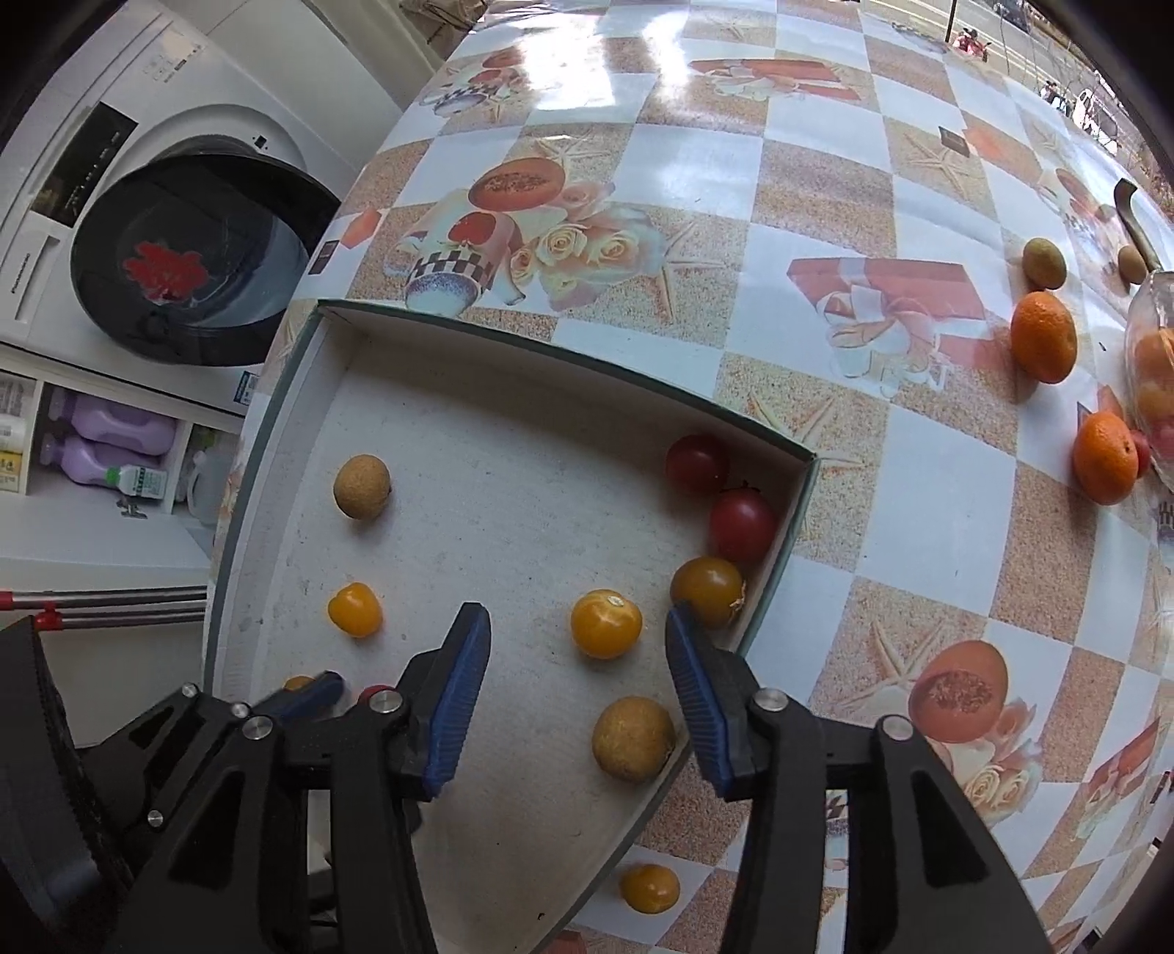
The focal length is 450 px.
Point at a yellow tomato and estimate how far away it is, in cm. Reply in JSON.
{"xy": [606, 623], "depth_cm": 13.5}
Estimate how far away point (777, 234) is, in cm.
14.9
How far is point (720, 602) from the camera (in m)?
0.124
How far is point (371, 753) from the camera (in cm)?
6.2
